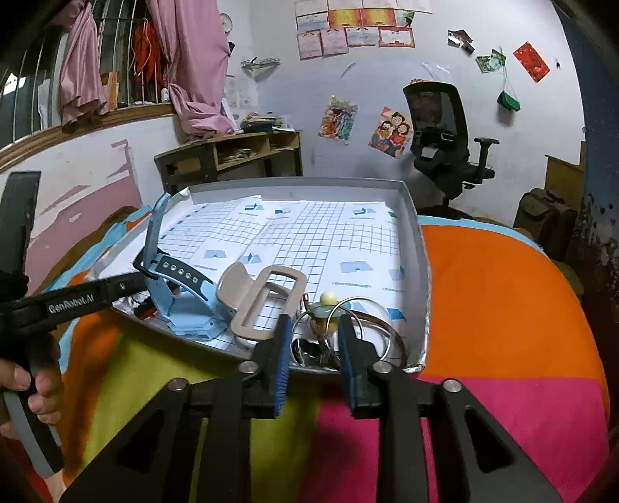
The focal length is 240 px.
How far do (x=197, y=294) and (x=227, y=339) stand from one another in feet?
0.12

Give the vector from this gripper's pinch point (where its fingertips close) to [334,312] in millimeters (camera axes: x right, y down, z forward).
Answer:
(13, -5, 13)

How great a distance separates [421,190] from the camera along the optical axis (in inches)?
69.62

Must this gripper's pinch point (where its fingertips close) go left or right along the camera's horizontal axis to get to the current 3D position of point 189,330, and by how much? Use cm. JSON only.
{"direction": "left", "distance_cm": 8.2}

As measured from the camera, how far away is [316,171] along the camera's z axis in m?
1.97

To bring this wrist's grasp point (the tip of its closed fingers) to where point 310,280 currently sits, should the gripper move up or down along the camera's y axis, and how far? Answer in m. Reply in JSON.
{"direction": "up", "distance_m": 0.021}

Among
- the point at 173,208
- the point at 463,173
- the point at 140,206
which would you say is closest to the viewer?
the point at 173,208

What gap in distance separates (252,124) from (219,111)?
283 mm

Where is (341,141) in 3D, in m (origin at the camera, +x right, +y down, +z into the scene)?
(0.246, -0.982, 1.773)

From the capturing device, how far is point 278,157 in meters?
1.96

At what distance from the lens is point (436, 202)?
1770mm

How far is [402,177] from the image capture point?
1.77m

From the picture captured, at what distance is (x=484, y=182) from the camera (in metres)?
1.52

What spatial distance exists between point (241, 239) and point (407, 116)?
185.8 centimetres

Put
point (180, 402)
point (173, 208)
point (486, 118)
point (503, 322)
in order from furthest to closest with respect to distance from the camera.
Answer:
point (486, 118) → point (173, 208) → point (503, 322) → point (180, 402)

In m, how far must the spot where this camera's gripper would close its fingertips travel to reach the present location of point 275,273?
0.05

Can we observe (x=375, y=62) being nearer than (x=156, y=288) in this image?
No

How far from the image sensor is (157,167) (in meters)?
0.97

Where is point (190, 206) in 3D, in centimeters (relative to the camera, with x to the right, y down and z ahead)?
(-20.4, -9.2, 35.4)

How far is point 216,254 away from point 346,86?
1.92 meters

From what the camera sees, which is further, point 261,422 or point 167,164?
point 167,164

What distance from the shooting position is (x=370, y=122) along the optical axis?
1616 mm

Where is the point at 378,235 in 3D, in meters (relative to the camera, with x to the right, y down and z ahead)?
(0.068, -0.026, 0.235)

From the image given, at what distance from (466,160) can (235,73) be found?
5.850 feet

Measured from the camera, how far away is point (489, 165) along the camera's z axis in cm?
143.3

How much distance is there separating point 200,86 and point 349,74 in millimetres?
1157

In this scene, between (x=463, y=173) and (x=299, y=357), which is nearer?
(x=299, y=357)
